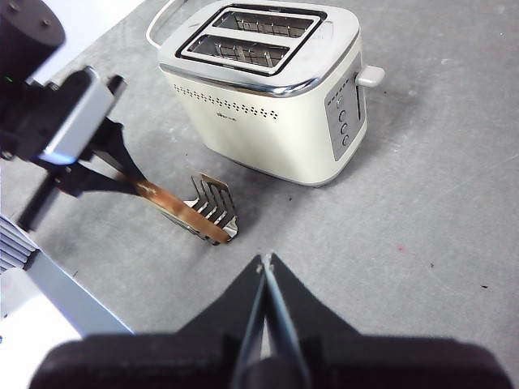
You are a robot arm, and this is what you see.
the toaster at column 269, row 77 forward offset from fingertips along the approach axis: 292 millimetres
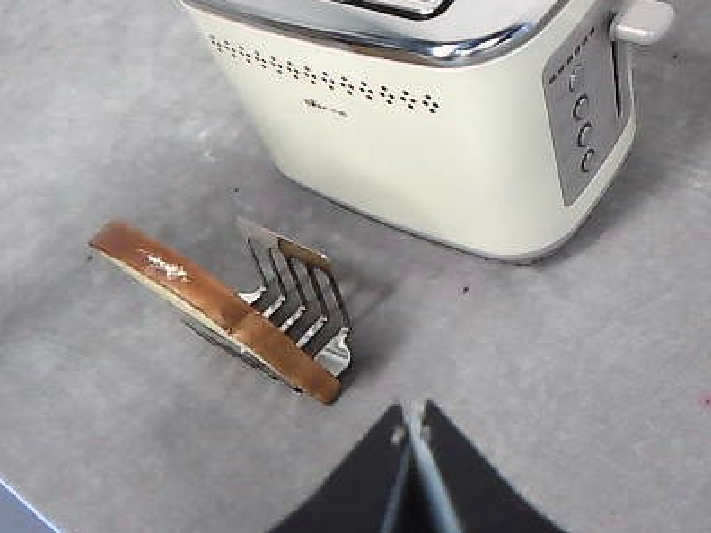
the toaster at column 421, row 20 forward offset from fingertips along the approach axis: 298 millimetres
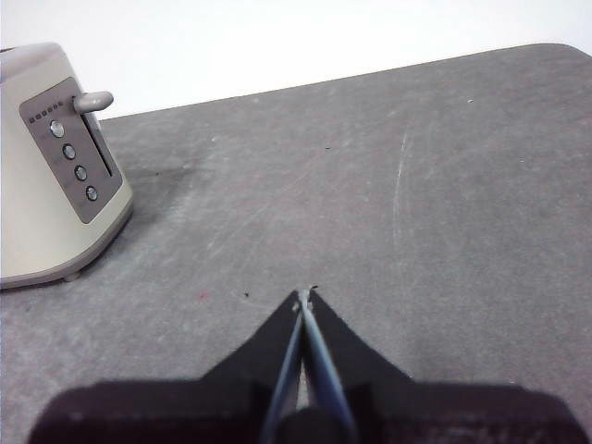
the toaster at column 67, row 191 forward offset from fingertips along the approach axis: 230 millimetres
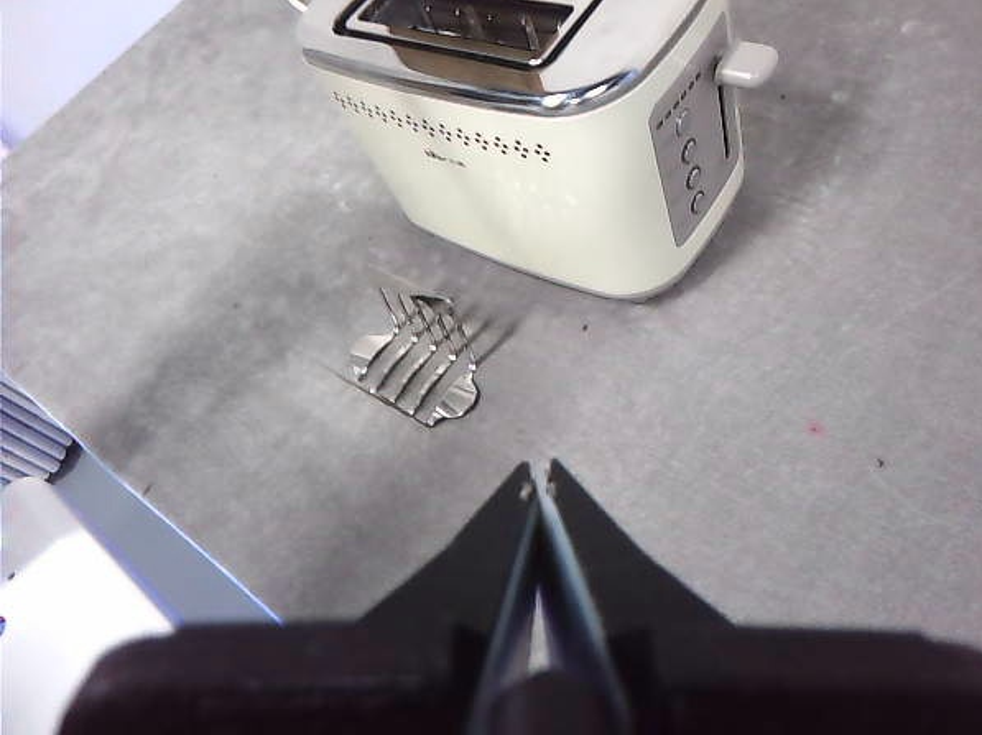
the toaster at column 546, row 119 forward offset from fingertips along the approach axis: 267 millimetres
